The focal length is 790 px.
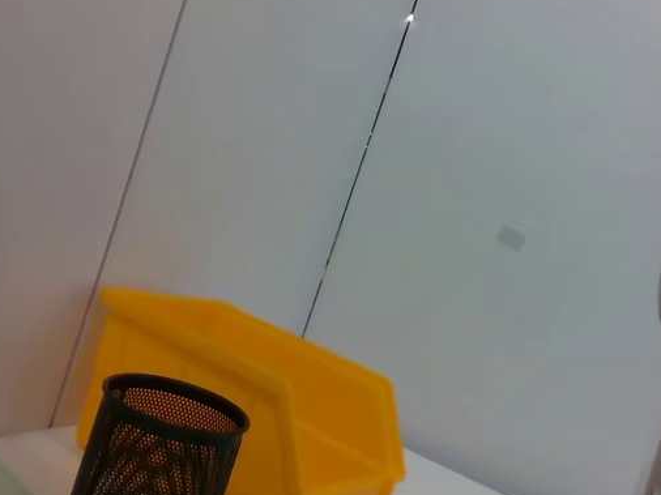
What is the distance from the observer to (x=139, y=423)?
0.40 meters

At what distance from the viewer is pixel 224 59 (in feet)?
2.19

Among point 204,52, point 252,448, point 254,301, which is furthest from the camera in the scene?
point 254,301

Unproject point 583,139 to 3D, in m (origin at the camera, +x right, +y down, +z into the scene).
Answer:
(0.277, -0.119, 0.888)

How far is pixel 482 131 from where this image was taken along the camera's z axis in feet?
3.04

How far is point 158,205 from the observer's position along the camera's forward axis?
653 millimetres

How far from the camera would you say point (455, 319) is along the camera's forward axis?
0.93 metres

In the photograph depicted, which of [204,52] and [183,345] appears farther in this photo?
[204,52]

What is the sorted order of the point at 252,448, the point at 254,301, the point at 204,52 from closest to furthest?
the point at 252,448
the point at 204,52
the point at 254,301

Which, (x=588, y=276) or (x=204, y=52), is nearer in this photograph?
(x=204, y=52)

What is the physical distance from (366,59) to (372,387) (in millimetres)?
437

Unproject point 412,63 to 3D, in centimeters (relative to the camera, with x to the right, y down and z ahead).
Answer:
(9.8, -22.1, 96.1)

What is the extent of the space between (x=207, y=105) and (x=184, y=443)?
347 millimetres

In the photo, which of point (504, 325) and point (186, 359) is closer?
point (186, 359)

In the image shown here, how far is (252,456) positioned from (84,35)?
0.30 meters

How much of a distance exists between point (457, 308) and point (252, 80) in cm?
37.7

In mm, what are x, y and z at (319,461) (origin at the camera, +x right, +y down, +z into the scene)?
(-9, 167, 618)

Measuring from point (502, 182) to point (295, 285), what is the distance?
0.871 ft

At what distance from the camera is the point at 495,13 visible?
929 mm

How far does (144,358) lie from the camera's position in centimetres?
56.2

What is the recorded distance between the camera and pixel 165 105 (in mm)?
620

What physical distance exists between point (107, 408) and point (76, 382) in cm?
23.2

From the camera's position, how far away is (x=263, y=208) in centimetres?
80.6
